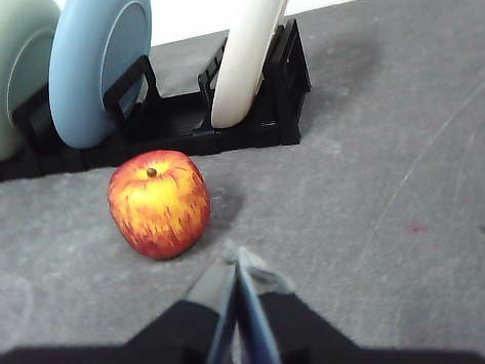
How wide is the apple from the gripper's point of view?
0.067 metres
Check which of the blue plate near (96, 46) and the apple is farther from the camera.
The blue plate
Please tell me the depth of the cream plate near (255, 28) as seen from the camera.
0.343 metres
